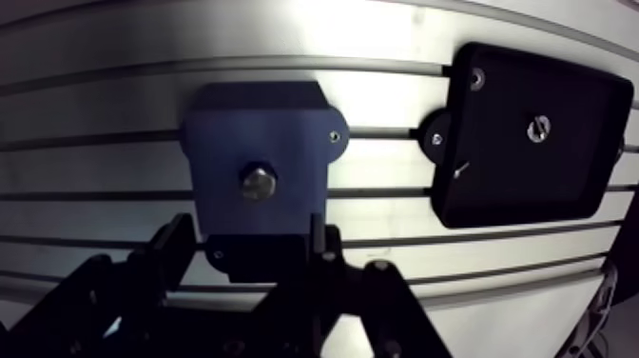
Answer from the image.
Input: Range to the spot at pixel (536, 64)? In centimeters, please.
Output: The camera is separated from the spot at pixel (536, 64) by 24.0 cm.
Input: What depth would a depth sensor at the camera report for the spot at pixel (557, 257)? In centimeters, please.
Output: From where the picture was taken, the spot at pixel (557, 257) is about 35.0 cm away.
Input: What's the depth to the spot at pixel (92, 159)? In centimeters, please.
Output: The estimated depth of the spot at pixel (92, 159) from the camera is 25.0 cm.
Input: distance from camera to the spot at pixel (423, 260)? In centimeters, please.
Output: Relative to the camera, the spot at pixel (423, 260) sits at a depth of 32.6 cm.
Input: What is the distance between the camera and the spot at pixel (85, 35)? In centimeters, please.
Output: The spot at pixel (85, 35) has a depth from the camera of 20.4 cm.
